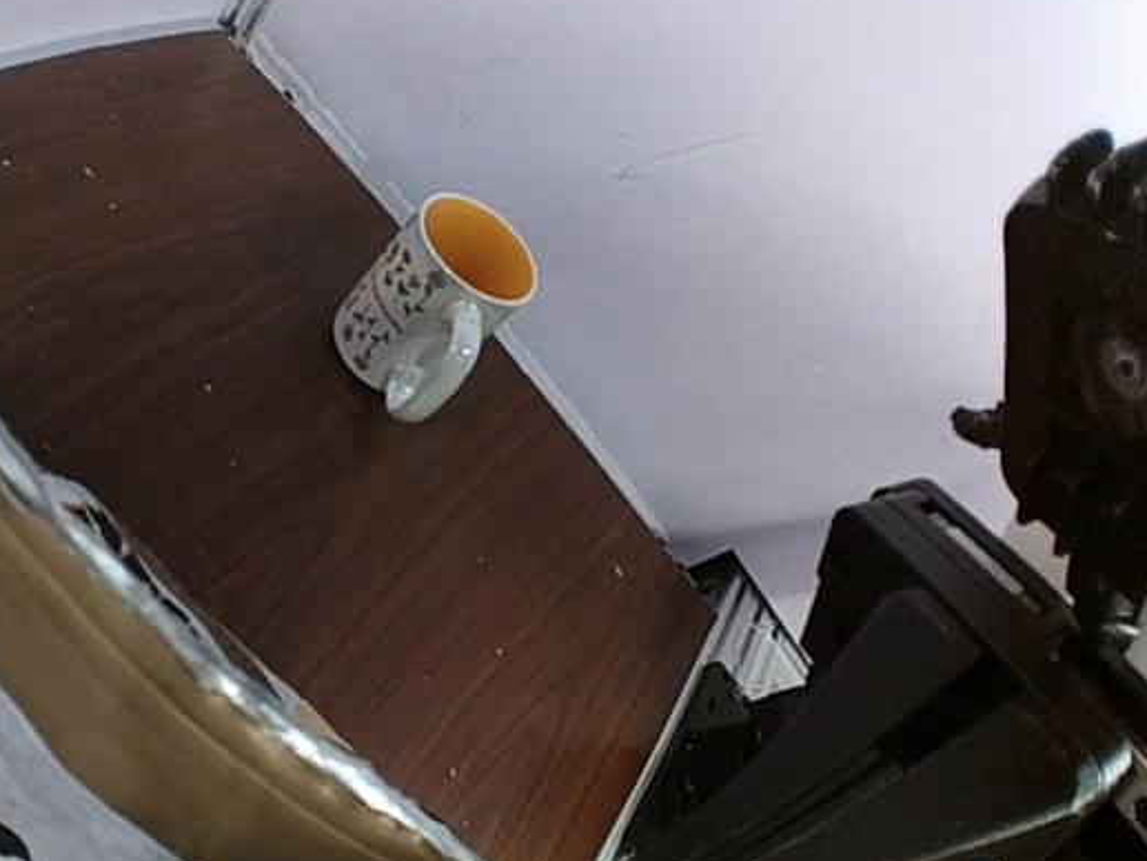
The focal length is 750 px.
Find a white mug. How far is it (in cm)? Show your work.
Position in the image: (484, 262)
Edges: (368, 384), (502, 218)
Span in the image = √((502 − 368)² + (384 − 218)²) = 213 px
Real span ≈ 14.0 cm
Depth = focal length × real span / span in the image = 750 × 14.0 / 213 = 49.3 cm
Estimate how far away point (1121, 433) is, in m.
0.063
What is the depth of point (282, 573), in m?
0.406
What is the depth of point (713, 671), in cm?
59.7
